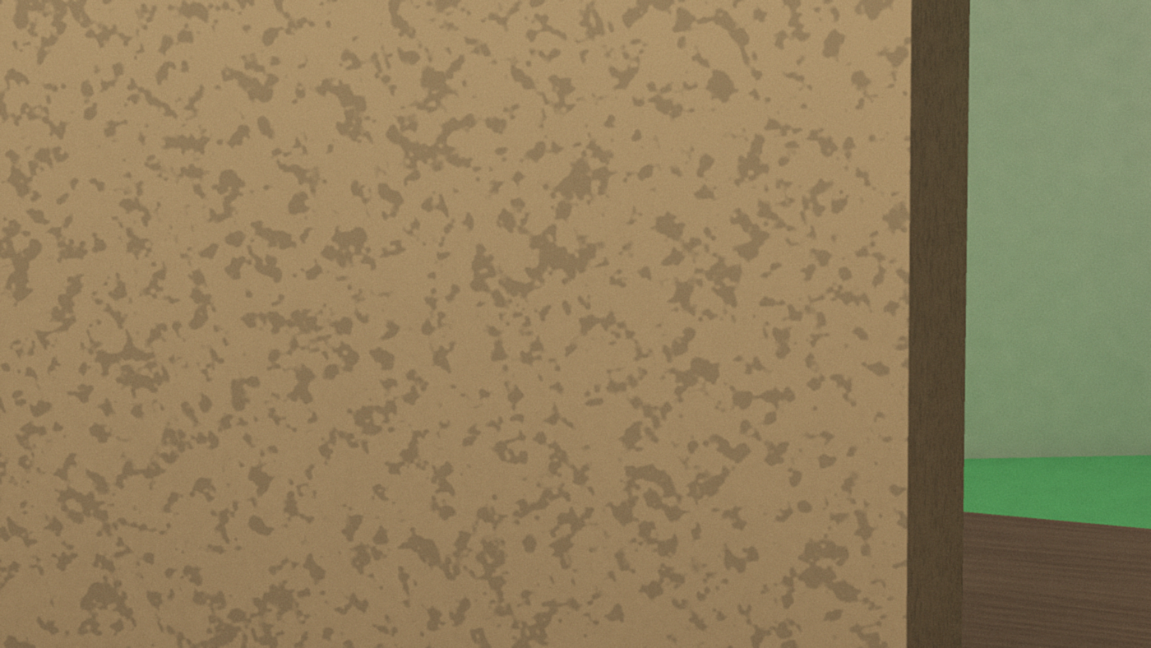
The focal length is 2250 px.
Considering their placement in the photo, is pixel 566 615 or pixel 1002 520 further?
pixel 1002 520

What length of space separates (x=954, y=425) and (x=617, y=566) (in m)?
0.213

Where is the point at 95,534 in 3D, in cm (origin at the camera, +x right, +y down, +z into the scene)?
(-7.2, 3.2, 33.9)

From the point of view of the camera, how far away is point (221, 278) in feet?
1.072

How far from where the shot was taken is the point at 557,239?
1.036ft

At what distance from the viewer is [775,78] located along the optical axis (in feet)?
1.002

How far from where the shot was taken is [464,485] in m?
0.326

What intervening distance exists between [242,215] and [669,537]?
77 millimetres

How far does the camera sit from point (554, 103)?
1.024 feet

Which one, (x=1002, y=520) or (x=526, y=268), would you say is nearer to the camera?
(x=526, y=268)

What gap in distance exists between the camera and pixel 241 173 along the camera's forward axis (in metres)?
0.323

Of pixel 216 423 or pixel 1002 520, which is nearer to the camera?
pixel 216 423

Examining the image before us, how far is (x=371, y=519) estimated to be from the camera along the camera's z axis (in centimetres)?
33.0

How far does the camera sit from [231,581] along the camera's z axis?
0.336 m

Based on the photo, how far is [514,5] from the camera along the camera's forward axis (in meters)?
0.311

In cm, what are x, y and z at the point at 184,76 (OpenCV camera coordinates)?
(-5.6, -3.5, 32.2)

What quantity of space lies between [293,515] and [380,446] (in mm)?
18

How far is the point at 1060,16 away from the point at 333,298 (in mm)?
3644

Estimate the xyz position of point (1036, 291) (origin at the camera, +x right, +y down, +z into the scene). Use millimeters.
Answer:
(803, -57, 3919)

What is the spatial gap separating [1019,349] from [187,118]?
3.711 meters

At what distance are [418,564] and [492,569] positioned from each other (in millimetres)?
11
